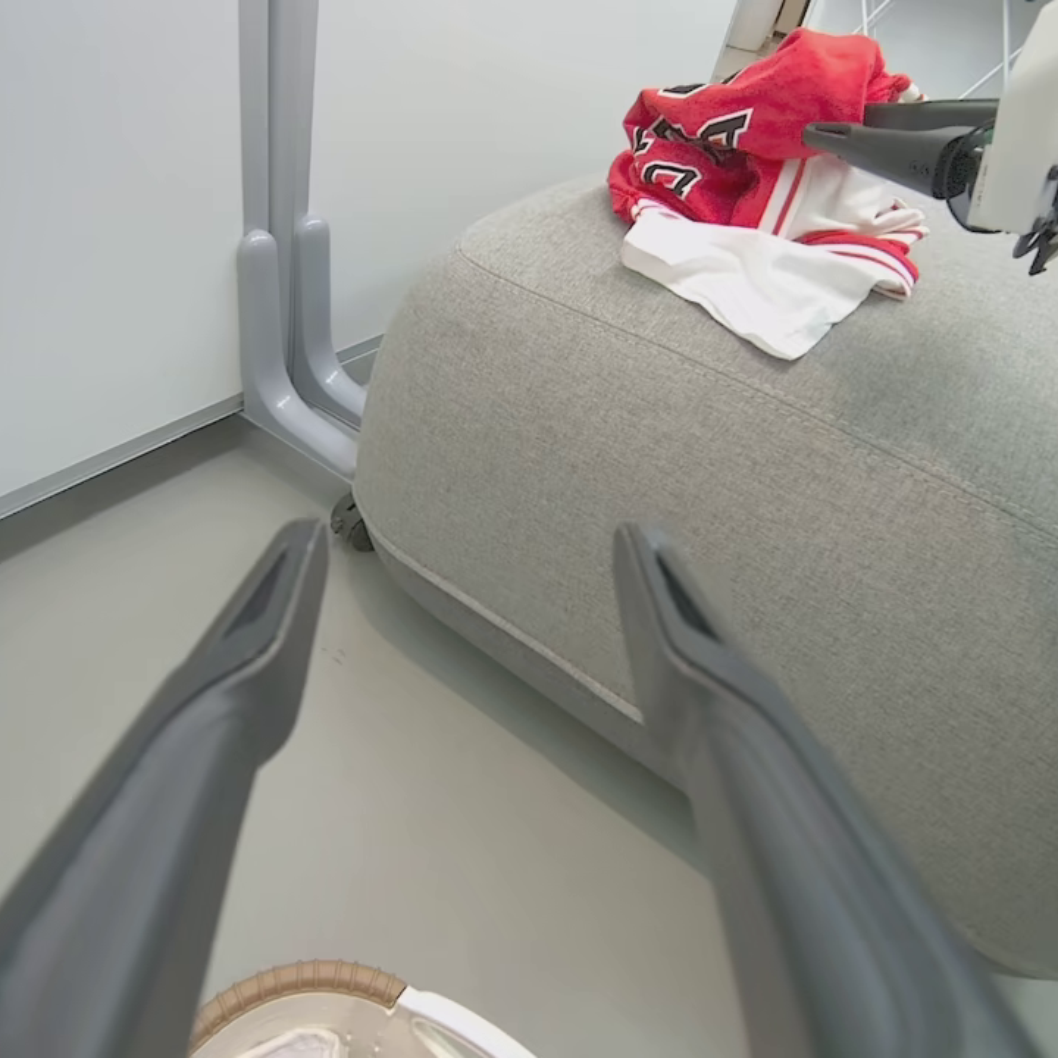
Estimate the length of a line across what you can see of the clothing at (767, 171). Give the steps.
Physical span ≈ 14.4 cm
Opposite edges: (730, 78), (829, 327)
Apparent span = √((829 - 730)² + (327 - 78)²) = 268 px
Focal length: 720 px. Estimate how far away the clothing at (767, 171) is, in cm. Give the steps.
Distance from the camera = focal length × physical span / apparent span = 720 × 14.4 / 268 = 38.7 cm
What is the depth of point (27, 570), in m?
0.59
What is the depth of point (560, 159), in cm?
100.2
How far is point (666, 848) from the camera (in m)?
0.51
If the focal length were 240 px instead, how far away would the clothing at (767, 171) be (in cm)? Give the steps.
Distance from the camera = focal length × physical span / apparent span = 240 × 14.4 / 268 = 12.9 cm
